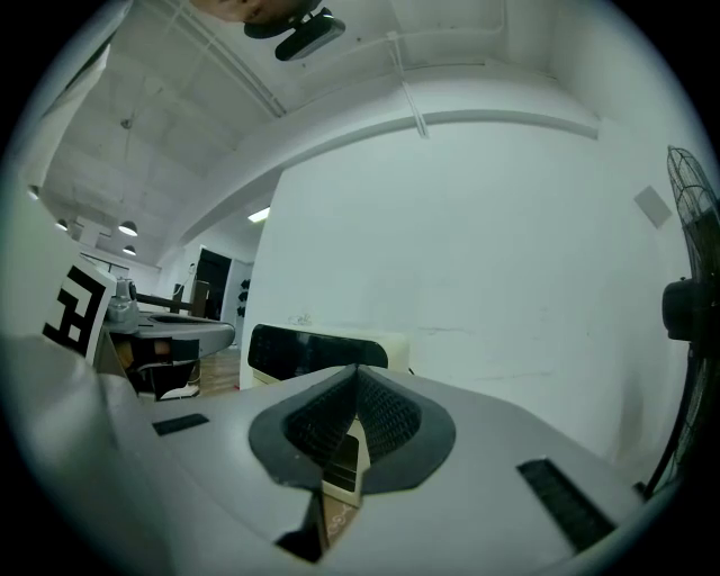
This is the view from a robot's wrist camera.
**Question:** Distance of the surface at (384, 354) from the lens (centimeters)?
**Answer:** The depth of the surface at (384, 354) is 17.3 cm.

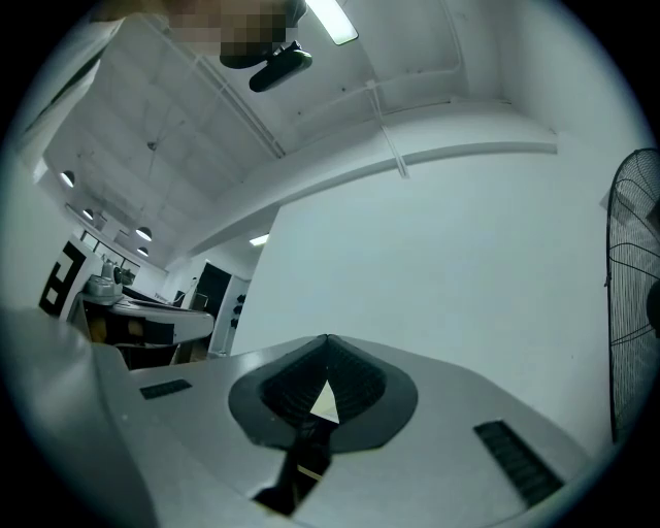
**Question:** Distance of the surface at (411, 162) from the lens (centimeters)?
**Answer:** The depth of the surface at (411, 162) is 79.9 cm.

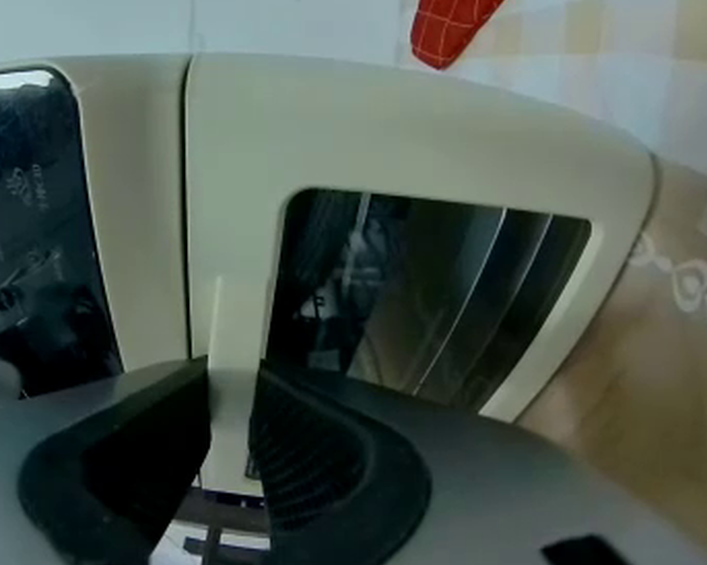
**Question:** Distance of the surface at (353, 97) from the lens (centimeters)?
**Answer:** The depth of the surface at (353, 97) is 7.4 cm.

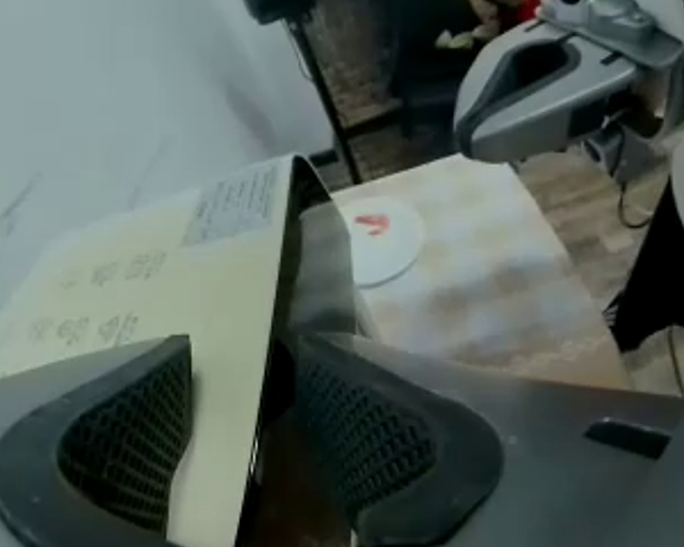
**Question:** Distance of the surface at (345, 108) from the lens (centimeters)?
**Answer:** The depth of the surface at (345, 108) is 127.7 cm.

